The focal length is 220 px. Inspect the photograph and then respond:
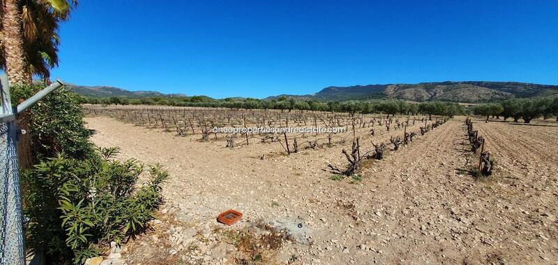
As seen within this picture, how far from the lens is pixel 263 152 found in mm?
12203

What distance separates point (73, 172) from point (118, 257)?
5.18 ft

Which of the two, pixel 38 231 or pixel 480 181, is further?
pixel 480 181

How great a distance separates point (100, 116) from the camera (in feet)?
119

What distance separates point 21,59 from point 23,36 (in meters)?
1.52

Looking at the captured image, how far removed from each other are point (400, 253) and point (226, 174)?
237 inches

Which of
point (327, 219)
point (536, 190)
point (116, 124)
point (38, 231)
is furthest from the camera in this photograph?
point (116, 124)

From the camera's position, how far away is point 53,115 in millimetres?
6438

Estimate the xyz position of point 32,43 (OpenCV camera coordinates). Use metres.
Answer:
(-9.58, -3.47, 8.48)

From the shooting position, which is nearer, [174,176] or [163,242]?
[163,242]

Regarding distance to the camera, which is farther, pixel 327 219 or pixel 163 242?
pixel 327 219

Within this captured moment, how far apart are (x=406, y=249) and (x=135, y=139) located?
17.4 m

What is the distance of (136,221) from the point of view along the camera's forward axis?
11.9ft

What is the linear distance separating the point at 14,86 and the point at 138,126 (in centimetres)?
1933

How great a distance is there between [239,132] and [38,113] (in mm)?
13362

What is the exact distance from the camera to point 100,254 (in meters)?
3.63

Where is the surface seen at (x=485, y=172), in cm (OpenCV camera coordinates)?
(758, 146, 802)

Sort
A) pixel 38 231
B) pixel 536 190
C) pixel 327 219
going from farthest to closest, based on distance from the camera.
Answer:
pixel 536 190 → pixel 327 219 → pixel 38 231

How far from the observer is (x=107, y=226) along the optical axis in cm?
363

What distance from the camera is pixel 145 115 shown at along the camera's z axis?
1497 inches

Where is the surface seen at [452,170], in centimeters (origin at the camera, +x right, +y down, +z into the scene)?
(702, 152, 884)

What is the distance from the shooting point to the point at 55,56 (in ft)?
33.0

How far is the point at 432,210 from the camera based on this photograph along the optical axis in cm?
563
